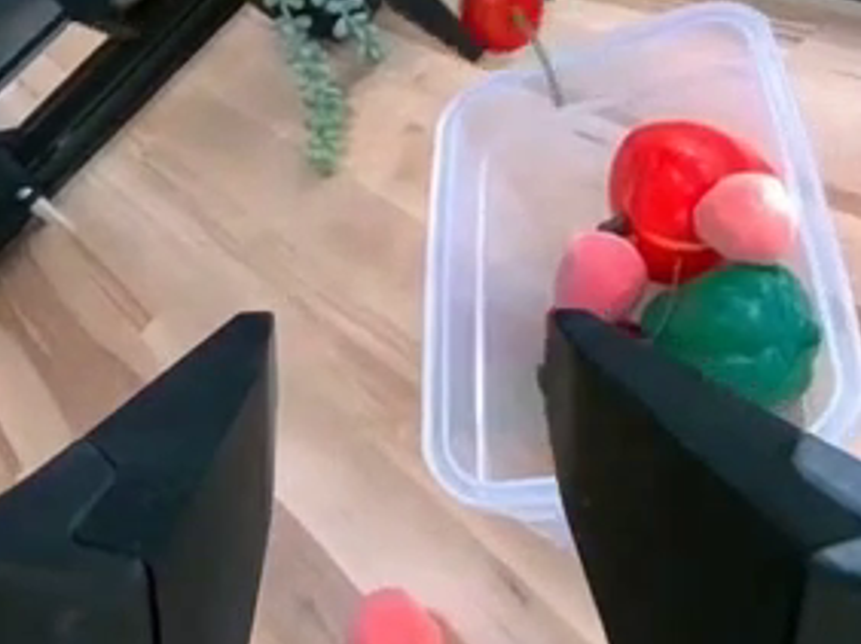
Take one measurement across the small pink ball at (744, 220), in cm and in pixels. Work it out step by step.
Actual size ≈ 2.8 cm
Endpoints: (744, 175), (744, 260)
Apparent size = 260 − 175 = 85 px
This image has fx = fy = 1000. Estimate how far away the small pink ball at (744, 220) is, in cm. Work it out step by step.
Distance from the camera = focal length × actual size / apparent size = 1000 × 2.8 / 85 = 32.9 cm
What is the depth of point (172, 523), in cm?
6.3
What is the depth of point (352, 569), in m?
0.381
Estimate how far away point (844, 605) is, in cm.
5.5
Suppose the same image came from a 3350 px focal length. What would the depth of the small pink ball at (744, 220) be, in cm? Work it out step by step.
Distance from the camera = focal length × actual size / apparent size = 3350 × 2.8 / 85 = 110.4 cm
